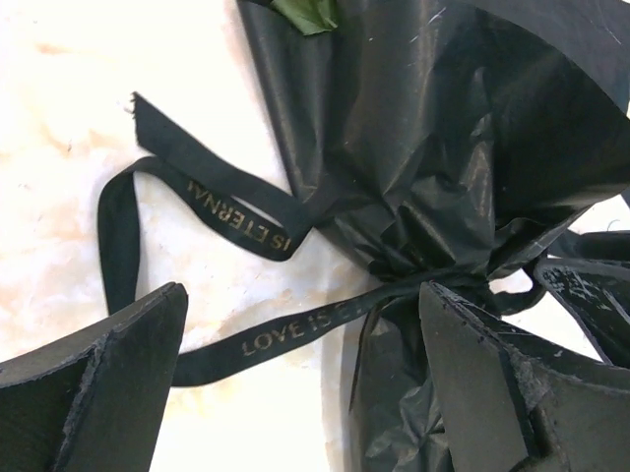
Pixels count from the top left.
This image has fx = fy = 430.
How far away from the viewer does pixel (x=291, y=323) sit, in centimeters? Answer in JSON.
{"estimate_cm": 22.8}
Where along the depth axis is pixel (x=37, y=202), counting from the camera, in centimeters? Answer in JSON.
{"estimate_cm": 22.3}
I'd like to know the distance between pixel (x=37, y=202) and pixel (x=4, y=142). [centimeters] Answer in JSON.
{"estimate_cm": 3.7}
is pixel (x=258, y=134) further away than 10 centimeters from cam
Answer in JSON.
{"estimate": true}
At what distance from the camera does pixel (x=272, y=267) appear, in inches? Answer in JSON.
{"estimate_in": 10.4}
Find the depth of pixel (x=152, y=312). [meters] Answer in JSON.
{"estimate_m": 0.113}
